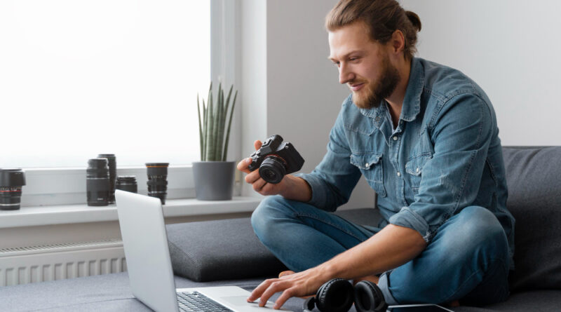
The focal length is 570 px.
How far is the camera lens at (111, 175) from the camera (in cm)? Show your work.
Edge pixels: (99, 154), (112, 203)
Real span: about 19.9 cm
Span in the image = sqrt((112 - 99)^2 + (203 - 154)^2) = 51 px
Distance from the camera = focal length * real span / span in the image = 570 * 19.9 / 51 = 222.4 cm
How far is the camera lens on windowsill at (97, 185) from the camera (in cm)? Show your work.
Edge pixels: (97, 158), (98, 206)
Real span: about 18.3 cm
Span in the image = sqrt((98 - 97)^2 + (206 - 158)^2) = 48 px
Distance from the camera = focal length * real span / span in the image = 570 * 18.3 / 48 = 217.3 cm
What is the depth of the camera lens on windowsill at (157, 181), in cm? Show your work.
Edge pixels: (163, 162), (163, 204)
Real span: about 16.8 cm
Span in the image = 204 - 162 = 42 px
Distance from the camera = focal length * real span / span in the image = 570 * 16.8 / 42 = 228.0 cm
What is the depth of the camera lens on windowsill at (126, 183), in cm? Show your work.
Edge pixels: (115, 185), (137, 185)
Real span: about 8.7 cm
Span in the image = 137 - 115 = 22 px
Distance from the camera = focal length * real span / span in the image = 570 * 8.7 / 22 = 225.4 cm
